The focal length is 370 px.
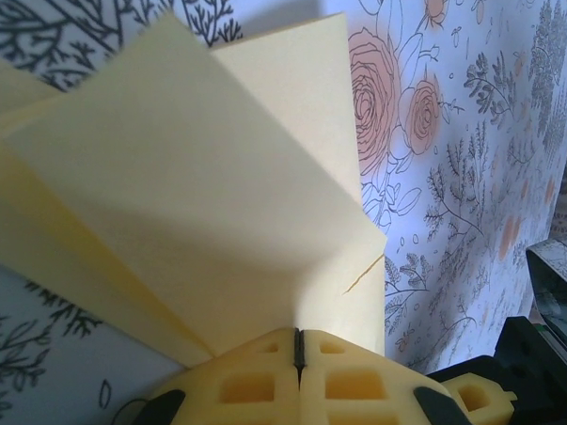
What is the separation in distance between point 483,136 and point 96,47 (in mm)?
198

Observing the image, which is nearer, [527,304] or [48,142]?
[48,142]

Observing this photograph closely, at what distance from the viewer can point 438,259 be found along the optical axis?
0.177m

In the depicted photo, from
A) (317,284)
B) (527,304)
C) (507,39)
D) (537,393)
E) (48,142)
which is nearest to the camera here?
(48,142)

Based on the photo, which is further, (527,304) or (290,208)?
(527,304)

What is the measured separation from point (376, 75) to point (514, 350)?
146 millimetres

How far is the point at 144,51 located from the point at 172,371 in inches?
2.22

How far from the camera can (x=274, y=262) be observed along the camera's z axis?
0.267 ft

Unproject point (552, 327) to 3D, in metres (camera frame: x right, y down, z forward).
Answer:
(0.109, 0.047, 0.144)

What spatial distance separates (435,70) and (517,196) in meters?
0.225

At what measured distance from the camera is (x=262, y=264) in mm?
79

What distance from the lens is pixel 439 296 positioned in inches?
7.50

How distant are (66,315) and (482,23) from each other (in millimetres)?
188

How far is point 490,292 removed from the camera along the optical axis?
294mm

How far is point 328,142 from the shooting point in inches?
3.48

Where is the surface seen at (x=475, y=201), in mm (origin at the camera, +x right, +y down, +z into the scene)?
(109, -6, 205)

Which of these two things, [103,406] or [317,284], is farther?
[317,284]

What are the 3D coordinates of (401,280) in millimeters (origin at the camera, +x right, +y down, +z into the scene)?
(47, 27, 146)

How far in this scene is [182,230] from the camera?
0.063 metres

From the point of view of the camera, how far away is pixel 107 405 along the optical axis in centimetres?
6.1

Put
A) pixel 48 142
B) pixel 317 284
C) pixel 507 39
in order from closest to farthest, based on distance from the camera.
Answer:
pixel 48 142
pixel 317 284
pixel 507 39

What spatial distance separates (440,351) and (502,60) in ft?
0.548

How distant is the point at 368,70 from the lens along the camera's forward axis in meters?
0.100
